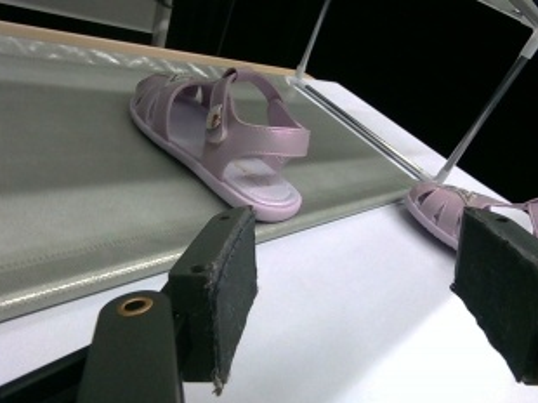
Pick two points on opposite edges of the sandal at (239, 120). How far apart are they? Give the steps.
True size ≈ 8.2 cm
Endpoints: (196, 173), (269, 84)
Apparent size = √((269 - 196)² + (173 - 84)²) = 115 px
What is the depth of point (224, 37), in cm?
168.9
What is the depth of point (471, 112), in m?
1.21
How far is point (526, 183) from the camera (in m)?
1.20
